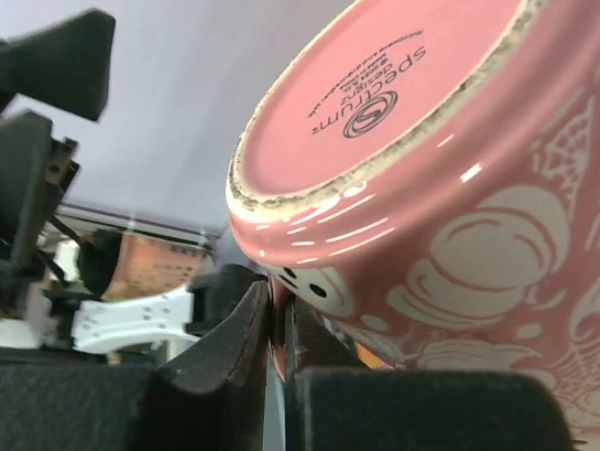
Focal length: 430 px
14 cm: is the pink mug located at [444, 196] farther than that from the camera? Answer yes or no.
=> no
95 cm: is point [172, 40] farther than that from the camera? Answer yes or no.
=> no
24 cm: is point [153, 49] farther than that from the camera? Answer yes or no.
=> yes
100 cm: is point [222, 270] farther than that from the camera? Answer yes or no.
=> no
